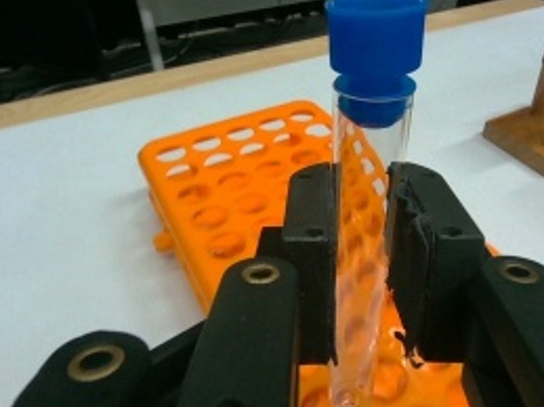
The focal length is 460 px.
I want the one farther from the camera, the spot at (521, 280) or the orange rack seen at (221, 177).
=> The orange rack seen at (221, 177).
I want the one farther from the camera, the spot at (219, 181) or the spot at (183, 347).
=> The spot at (219, 181).
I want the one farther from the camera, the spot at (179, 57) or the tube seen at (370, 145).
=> The spot at (179, 57).
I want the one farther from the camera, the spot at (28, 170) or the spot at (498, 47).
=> The spot at (498, 47).
